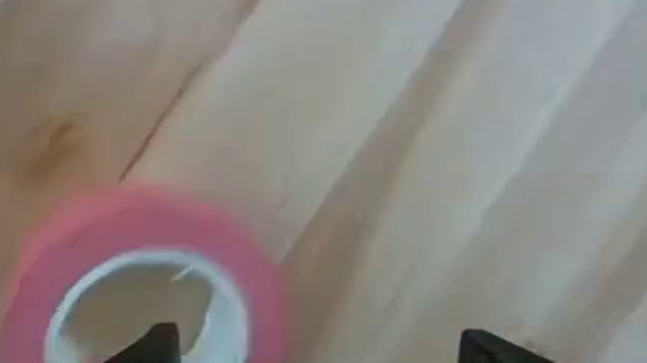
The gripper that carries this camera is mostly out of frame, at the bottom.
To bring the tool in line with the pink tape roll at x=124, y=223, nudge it left.
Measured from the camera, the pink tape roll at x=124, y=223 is 13.4 cm away.
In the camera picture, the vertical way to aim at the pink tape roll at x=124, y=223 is up.
